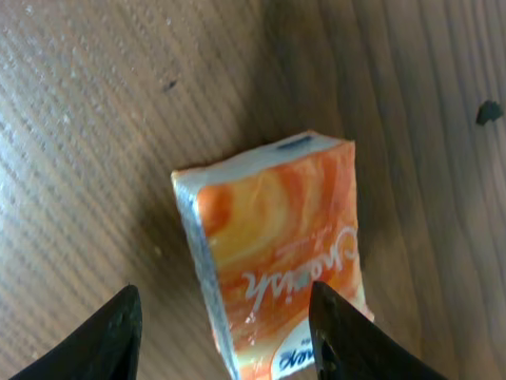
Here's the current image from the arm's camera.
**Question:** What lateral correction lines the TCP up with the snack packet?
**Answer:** right by 0.013 metres

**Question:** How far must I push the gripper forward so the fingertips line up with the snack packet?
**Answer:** 0.010 metres

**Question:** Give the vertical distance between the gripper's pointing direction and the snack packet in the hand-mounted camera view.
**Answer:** up by 0.030 metres

